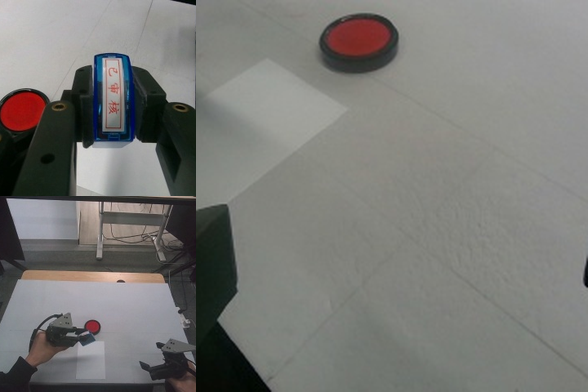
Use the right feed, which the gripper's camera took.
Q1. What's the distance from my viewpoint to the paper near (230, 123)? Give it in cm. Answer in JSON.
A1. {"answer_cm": 27.0}

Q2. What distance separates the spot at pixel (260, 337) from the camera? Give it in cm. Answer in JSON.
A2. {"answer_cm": 18.5}

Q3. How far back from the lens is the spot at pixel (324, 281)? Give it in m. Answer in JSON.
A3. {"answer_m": 0.201}

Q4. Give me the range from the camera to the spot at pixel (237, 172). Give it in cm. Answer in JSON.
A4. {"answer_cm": 24.4}

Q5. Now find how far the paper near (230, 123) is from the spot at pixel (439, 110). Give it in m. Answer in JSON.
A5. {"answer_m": 0.162}

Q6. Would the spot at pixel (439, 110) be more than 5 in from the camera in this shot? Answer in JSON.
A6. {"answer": true}

